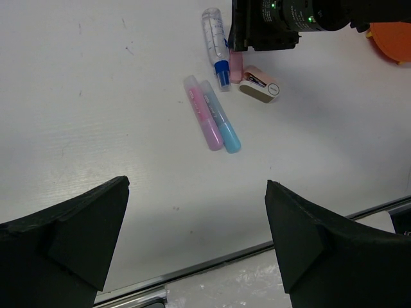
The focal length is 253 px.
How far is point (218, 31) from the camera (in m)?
0.39
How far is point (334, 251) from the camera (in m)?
0.07
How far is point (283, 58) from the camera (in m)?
0.45
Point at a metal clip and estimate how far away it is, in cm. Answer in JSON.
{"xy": [260, 87], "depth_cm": 39.9}
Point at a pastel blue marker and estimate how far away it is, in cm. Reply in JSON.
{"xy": [220, 119], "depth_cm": 38.1}
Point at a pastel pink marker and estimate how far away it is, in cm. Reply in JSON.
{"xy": [201, 112], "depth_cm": 37.7}
